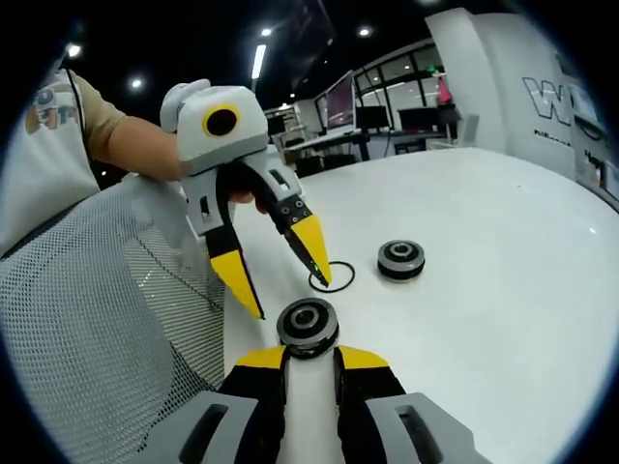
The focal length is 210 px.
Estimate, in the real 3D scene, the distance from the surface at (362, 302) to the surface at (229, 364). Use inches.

4.5 inches

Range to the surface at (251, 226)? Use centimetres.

34.4 centimetres

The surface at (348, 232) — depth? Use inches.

9.9 inches

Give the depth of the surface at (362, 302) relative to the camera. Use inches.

6.0 inches

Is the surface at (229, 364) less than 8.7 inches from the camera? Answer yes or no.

Yes

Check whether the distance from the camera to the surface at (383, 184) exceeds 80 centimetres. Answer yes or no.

No

